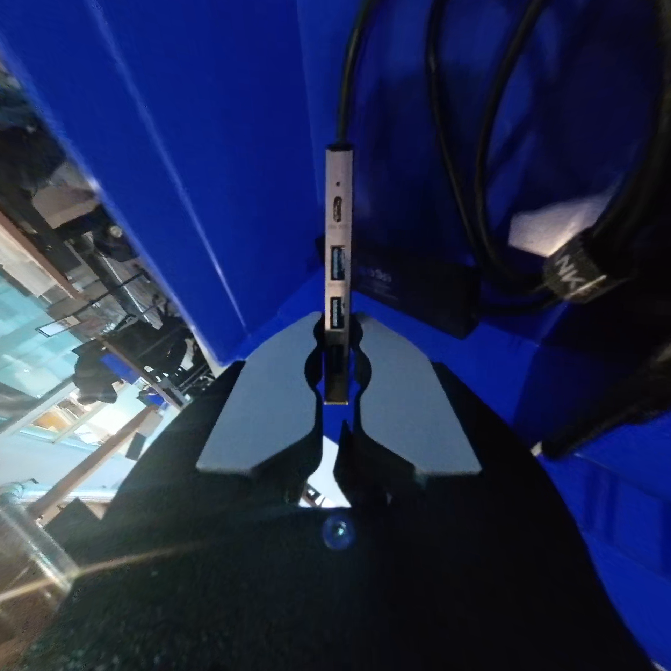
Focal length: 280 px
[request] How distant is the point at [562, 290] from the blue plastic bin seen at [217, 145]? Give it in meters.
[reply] Roughly 0.131 m in a straight line.
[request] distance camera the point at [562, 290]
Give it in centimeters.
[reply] Roughly 7.5 cm.
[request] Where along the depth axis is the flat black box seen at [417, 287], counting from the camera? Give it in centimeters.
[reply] 13.1 cm or so.
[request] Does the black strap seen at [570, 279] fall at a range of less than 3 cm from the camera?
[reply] nope
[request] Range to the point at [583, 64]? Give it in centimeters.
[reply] The point at [583, 64] sits about 8.2 cm away.
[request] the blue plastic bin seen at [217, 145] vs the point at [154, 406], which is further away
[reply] The point at [154, 406], by depth.
